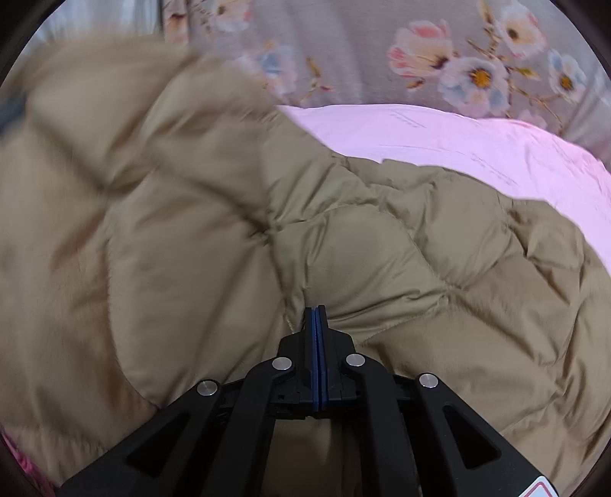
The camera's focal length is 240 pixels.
Compared with pixel (287,77), is pixel (493,166) closer to the camera? Return a boolean. True
Along the camera's viewing axis, how much farther is pixel (303,92) than pixel (420,113) (inches)? 5.2 in.
Compute the norm of the vector from pixel (493,166) to pixel (287,77). Measure in inches. 23.6 in.
distance camera pixel (267,386)
Measure in inches. 2.5 in.
